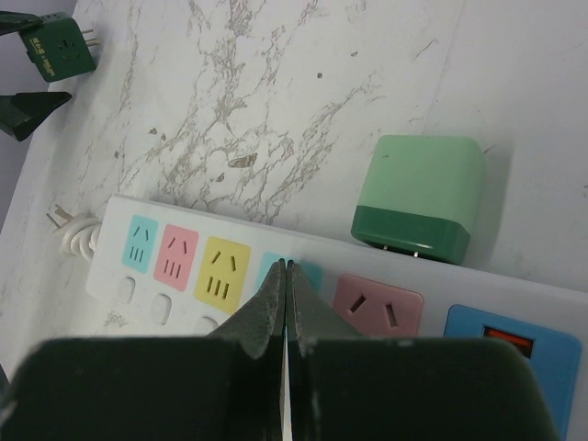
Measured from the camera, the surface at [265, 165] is 8.7 in away.
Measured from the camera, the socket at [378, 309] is 5.1 in away.
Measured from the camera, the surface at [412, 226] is 5.1 in away.
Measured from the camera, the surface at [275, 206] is 8.3 in away.
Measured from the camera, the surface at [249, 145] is 9.2 in away.
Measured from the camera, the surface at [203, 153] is 10.3 in away.
